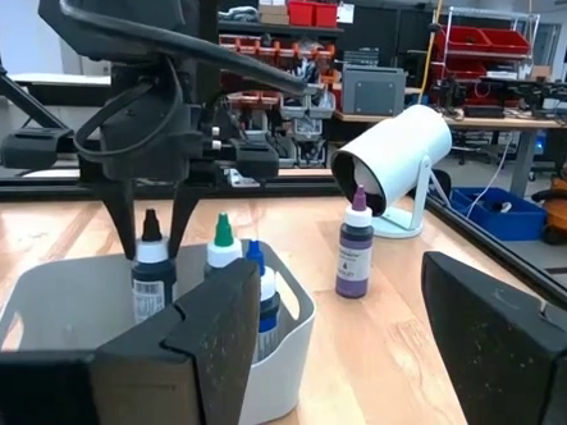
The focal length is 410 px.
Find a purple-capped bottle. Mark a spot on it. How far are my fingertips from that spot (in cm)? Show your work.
Where the fingertips would meet: at (343, 266), depth: about 10.9 cm
Purple-capped bottle: at (353, 246), depth: about 42.4 cm
Ahead = object depth - fingertip depth = 42.4 - 10.9 = 31.5 cm
Right of the fingertips: about 4.1 cm
Down from the fingertips: about 3.3 cm
Straight-line distance = sqrt(ahead^2 + right^2 + down^2) = sqrt(31.5^2 + 4.1^2 + 3.3^2) = 31.9 cm
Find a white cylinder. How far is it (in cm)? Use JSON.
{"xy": [396, 156], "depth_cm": 55.2}
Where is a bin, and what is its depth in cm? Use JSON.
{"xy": [59, 304], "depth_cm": 32.3}
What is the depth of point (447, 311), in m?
0.09
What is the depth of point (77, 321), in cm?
33.7
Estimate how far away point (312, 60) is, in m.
2.22
